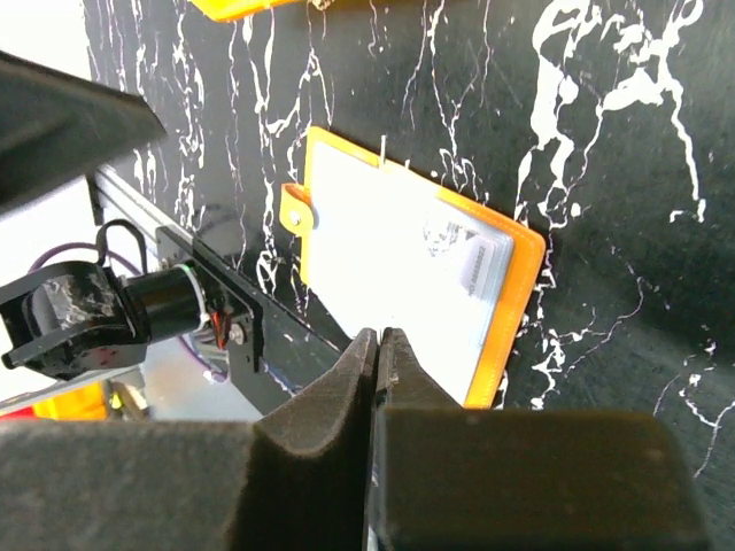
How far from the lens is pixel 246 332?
0.429m

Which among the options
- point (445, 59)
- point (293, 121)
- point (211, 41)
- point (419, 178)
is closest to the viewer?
point (445, 59)

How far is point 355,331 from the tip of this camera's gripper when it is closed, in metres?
0.147

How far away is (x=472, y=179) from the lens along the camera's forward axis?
0.217 metres

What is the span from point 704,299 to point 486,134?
4.08 inches

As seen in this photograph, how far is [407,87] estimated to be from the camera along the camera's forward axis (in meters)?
0.233

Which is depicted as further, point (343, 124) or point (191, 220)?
point (191, 220)

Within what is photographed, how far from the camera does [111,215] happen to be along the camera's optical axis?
67.2 cm

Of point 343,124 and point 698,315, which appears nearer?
point 698,315

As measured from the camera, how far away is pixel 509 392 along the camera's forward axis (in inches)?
9.03

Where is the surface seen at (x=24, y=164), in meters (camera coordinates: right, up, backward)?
(-0.143, 0.046, -0.218)

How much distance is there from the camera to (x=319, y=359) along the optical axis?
0.362m

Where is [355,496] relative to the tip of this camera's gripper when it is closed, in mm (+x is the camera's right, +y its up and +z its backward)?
(-5, -9, 86)

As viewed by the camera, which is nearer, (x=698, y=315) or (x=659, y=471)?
(x=659, y=471)

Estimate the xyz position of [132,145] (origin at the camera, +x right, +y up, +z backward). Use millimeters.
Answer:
(-107, 59, -235)

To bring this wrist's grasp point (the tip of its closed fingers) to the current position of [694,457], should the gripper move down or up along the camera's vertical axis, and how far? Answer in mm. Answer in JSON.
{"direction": "down", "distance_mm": 47}

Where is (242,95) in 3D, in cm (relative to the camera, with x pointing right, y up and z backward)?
(-8.4, 12.2, -34.6)

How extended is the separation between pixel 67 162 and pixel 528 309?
210mm

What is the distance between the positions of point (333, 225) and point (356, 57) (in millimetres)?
88

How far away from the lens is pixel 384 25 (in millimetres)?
235

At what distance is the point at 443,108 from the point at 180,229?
1.166 ft

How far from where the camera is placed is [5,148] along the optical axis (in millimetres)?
213

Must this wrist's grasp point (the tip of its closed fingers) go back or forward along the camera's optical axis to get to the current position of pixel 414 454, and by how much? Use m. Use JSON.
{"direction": "back", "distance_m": 0.117}

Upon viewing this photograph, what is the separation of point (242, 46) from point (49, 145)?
0.505 feet

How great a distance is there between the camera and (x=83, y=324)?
1.251ft

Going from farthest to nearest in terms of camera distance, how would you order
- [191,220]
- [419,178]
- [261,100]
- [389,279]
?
1. [191,220]
2. [261,100]
3. [389,279]
4. [419,178]

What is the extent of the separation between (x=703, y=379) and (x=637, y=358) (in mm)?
23
